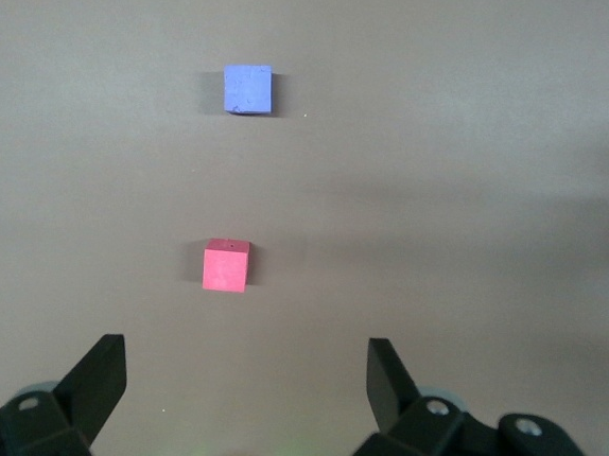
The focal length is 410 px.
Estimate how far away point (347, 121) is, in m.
0.60
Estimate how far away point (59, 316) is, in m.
0.65
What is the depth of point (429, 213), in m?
0.63
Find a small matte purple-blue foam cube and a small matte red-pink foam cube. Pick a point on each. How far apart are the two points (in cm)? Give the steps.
Small matte purple-blue foam cube: pixel (246, 82), depth ≈ 53.2 cm
Small matte red-pink foam cube: pixel (225, 255), depth ≈ 57.6 cm
Offset across the image ≈ 23.1 cm
Depth offset = 57.6 - 53.2 = 4.4 cm
Straight-line distance = sqrt(offset across the image^2 + depth offset^2) = sqrt(23.1^2 + 4.4^2) = 23.5 cm
